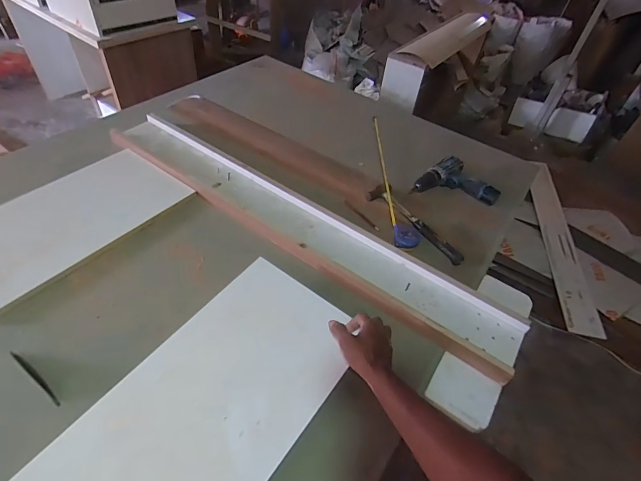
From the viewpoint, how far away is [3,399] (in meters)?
0.604

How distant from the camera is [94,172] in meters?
1.004

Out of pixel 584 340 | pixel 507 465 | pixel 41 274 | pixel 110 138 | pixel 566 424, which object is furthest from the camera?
pixel 584 340

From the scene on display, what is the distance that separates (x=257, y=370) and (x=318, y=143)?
1.033 meters

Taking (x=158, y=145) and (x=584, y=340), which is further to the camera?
(x=584, y=340)

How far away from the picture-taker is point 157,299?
2.541 feet

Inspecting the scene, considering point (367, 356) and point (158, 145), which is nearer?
point (367, 356)

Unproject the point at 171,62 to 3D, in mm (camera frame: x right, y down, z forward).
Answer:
(-955, -1143, 2337)

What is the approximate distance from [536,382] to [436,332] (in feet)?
4.031

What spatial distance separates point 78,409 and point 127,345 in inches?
5.05

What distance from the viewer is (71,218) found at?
966 millimetres

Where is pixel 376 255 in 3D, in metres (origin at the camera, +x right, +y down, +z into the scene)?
(0.133, 0.035, 0.866)

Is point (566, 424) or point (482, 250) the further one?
point (566, 424)

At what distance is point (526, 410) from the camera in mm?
1533

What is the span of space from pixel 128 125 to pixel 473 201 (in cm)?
109.6

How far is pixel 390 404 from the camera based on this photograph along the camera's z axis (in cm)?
51.1

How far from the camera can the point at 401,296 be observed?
81.7cm

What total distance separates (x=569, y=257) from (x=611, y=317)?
33.3cm

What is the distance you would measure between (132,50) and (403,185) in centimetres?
191.8

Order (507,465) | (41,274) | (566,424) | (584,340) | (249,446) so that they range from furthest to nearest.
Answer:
(584,340), (566,424), (41,274), (249,446), (507,465)

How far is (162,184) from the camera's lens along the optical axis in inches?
44.97

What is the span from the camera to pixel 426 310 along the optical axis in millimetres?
794

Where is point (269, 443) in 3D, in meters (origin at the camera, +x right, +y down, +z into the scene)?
(-0.079, 0.315, 0.564)
